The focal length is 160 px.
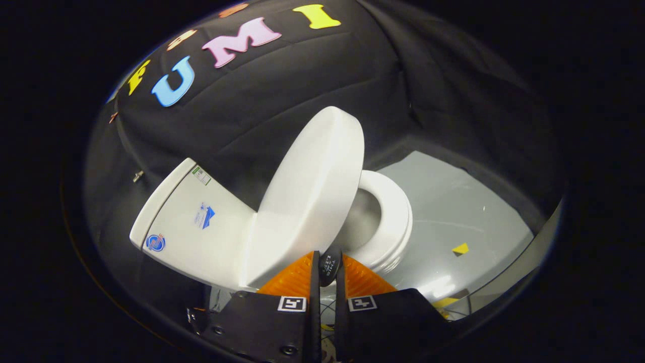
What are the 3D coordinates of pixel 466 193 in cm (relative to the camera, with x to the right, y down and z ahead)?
(56.8, 2.6, 49.6)

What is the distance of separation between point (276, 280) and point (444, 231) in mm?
575

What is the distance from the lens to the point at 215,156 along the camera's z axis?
689 mm

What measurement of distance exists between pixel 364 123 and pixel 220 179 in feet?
2.735

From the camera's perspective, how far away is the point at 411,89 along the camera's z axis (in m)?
0.658

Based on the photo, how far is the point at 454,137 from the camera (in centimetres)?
60.6

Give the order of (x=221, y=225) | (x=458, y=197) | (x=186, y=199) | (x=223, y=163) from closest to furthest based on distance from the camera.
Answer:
1. (x=186, y=199)
2. (x=221, y=225)
3. (x=458, y=197)
4. (x=223, y=163)

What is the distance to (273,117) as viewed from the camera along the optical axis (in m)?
0.644

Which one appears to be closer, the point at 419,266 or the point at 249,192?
the point at 419,266

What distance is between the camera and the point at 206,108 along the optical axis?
1.694ft

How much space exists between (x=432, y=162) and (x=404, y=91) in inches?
18.49

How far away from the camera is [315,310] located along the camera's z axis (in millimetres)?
65

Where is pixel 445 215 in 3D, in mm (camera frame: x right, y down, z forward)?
(439, 116, 489)

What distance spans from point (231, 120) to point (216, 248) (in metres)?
0.620

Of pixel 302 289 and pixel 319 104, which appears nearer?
pixel 302 289

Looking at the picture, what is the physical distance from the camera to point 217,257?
0.293 m

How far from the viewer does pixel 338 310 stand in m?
0.065

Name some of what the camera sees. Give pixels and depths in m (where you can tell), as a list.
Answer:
- tank [194,222]: 0.290 m
- small yellow marker [460,248]: 0.372 m
- toilet lid [307,202]
- seat [391,222]
- booth wall [282,96]: 0.584 m
- grey floor [453,202]: 0.506 m
